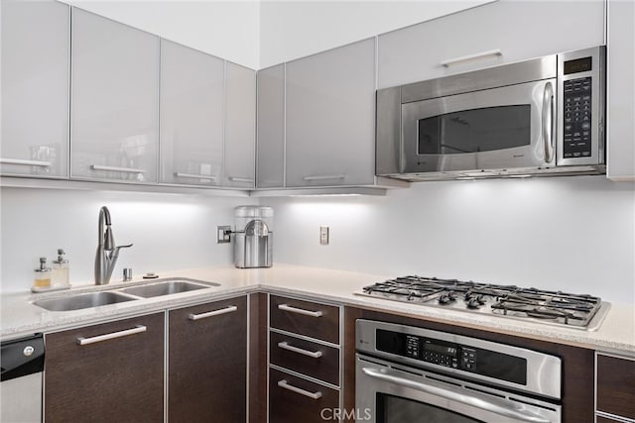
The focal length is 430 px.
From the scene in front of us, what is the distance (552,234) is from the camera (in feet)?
6.21

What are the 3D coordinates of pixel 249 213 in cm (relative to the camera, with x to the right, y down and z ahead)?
(-43, 1, 275)

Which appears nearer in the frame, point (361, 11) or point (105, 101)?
point (105, 101)

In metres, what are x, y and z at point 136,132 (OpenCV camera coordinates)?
(-0.83, -0.36, 2.00)

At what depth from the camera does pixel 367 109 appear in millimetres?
2111

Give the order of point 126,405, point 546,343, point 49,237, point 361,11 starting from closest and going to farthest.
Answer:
point 546,343, point 126,405, point 49,237, point 361,11

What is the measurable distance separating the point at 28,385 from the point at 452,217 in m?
1.86

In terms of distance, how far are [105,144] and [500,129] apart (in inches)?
64.8

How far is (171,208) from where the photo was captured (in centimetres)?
249

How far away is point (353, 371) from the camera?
6.02 ft

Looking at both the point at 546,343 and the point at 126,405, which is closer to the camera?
the point at 546,343

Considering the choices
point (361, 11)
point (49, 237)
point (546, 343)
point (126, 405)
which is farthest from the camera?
point (361, 11)

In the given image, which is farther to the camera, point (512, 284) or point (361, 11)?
point (361, 11)

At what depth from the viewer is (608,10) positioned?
1.49m

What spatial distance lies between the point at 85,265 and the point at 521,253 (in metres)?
2.07

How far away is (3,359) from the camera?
133cm

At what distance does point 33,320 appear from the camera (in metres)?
1.45

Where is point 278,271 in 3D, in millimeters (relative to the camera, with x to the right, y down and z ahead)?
(-228, 353, 2529)

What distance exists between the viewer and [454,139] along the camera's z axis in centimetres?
181

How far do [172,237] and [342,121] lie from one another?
1.18 meters

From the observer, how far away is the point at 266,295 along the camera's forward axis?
2.13 meters

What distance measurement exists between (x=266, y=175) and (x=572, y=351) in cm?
173

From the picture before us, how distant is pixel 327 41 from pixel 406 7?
51 cm
